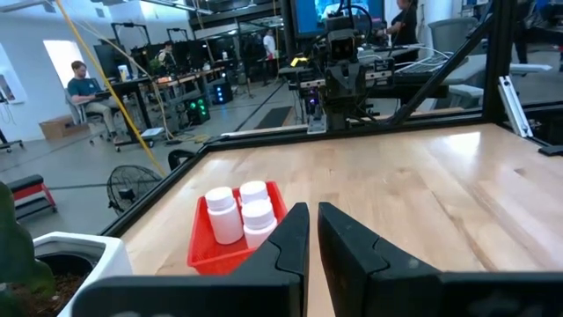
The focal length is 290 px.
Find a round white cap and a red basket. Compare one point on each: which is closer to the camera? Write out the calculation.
Round white cap: pixel (220, 198), depth ≈ 36.3 cm
Red basket: pixel (217, 263), depth ≈ 27.6 cm
Compare the depths: 27.6 < 36.3
Closer: red basket
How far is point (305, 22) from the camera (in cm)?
106.9
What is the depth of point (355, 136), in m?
0.722
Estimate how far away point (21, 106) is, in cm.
440.2
